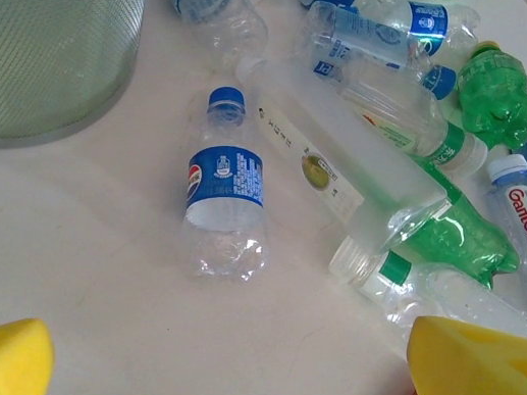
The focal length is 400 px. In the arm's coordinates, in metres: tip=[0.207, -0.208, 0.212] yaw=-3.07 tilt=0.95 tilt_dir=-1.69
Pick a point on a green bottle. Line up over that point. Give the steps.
Green bottle: at (499, 107)
Where the gripper would land: (153, 375)
Error right in the picture ~ 0.302 m
Error up in the picture ~ 0.228 m
Picture right, in the arm's axes = (cos(yaw), sin(yaw)) = (cos(-3.07), sin(-3.07)) = (-0.997, -0.072)
Picture up, in the arm's axes = (-sin(yaw), cos(yaw)) = (0.072, -0.997)
Move = error right * picture right + error up * picture up = 0.302 * (-0.997, -0.072) + 0.228 * (0.072, -0.997) = (-0.285, -0.249) m
Goal = tip + move = (0.207, -0.208) + (-0.285, -0.249) = (-0.078, -0.457) m
Length of the move = sqrt((-0.285)**2 + (-0.249)**2) = 0.378 m
Lined up before the move (within 0.02 m)? 0.378 >= 0.02, so no
